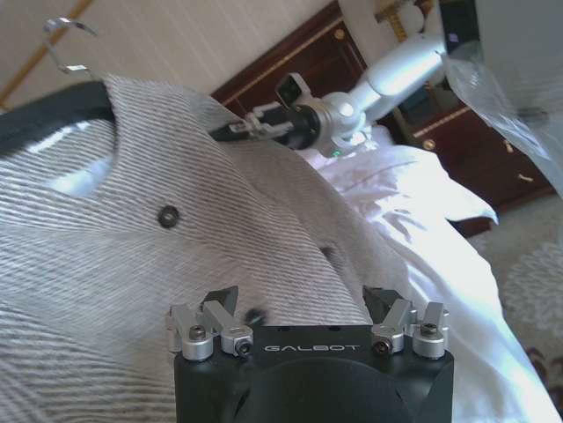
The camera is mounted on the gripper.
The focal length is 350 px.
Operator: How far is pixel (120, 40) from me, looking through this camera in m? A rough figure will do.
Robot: approx. 2.0 meters
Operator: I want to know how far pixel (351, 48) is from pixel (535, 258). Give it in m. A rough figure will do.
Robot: approx. 1.3 meters
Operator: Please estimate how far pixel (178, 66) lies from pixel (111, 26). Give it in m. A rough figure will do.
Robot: approx. 0.4 meters
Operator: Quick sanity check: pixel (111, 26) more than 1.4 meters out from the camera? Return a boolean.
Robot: true
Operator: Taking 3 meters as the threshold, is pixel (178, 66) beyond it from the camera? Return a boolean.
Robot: false
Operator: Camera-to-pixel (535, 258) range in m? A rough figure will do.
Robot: approx. 1.3 meters
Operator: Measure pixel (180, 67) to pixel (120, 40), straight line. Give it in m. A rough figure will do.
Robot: approx. 0.4 meters
